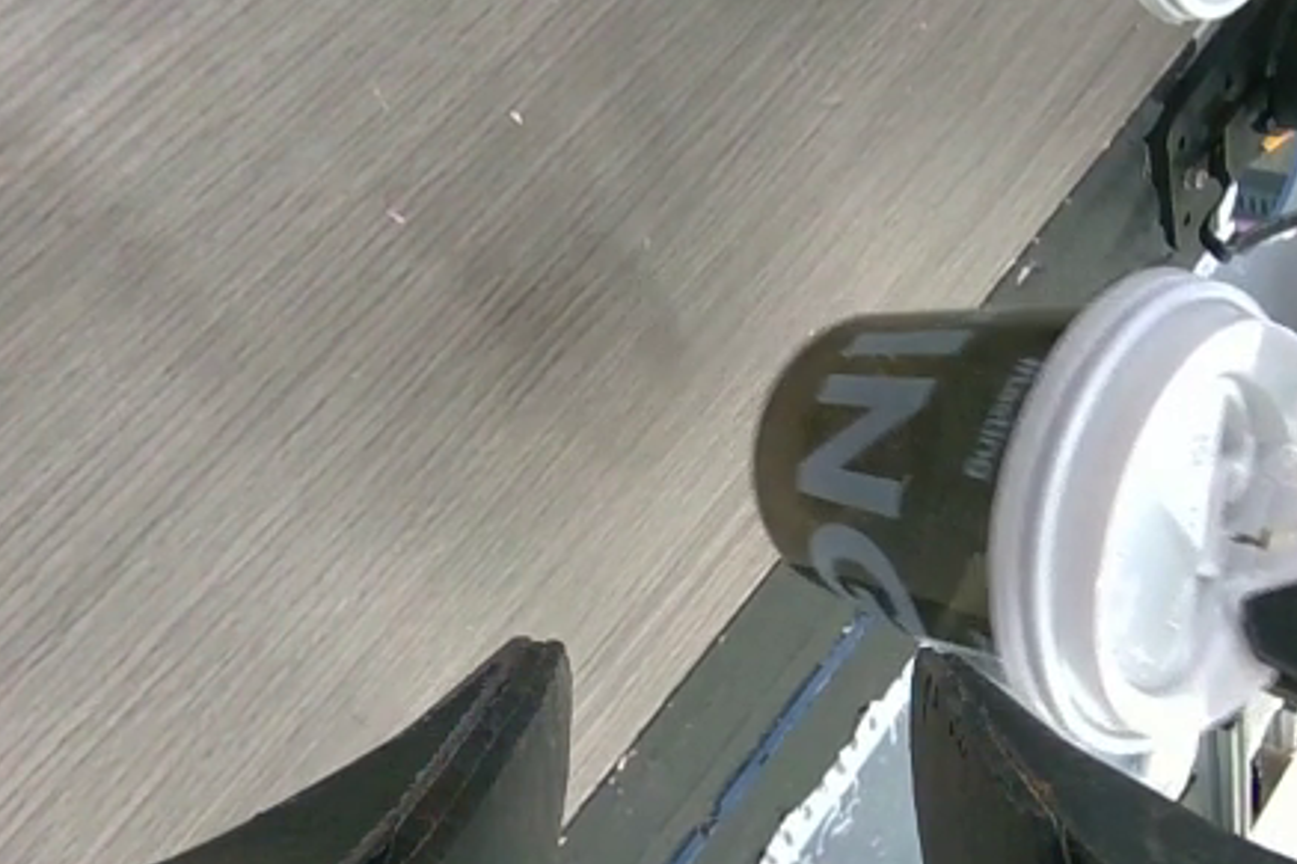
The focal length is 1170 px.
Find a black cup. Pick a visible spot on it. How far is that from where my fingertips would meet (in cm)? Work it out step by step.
Where the fingertips would meet: at (736, 666), depth ≈ 14.9 cm
Black cup: at (888, 426), depth ≈ 21.9 cm
Forward = object depth − fingertip depth = 21.9 − 14.9 = 7.0 cm
Right of the fingertips ≈ 2.7 cm
Down from the fingertips ≈ -3.6 cm
Distance = √(forward² + right² + down²) = √(7.0² + 2.7² + (-3.6)²) = 8.3 cm
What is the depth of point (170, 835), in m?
0.244
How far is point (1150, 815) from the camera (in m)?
0.090
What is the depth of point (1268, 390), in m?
0.210
